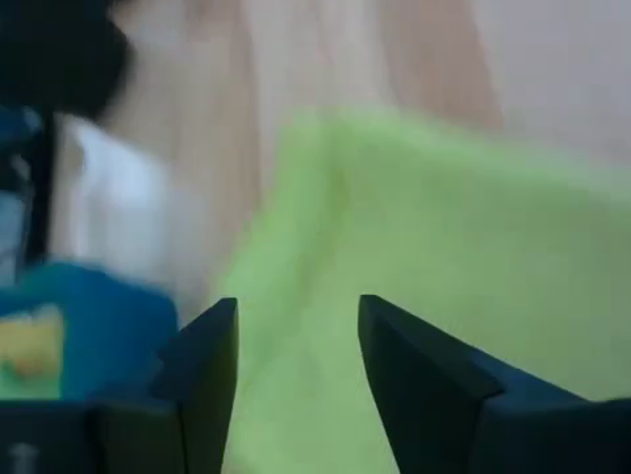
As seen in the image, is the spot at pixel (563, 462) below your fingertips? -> Yes
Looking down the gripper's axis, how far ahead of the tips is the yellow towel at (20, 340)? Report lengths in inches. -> ~5.2 inches
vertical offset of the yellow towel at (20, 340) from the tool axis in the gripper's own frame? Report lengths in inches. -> Down 3.7 inches
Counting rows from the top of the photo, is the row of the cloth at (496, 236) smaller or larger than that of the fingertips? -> Smaller
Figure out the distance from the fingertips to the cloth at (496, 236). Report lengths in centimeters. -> ~7.8 centimeters
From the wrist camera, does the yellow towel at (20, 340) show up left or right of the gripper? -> Left
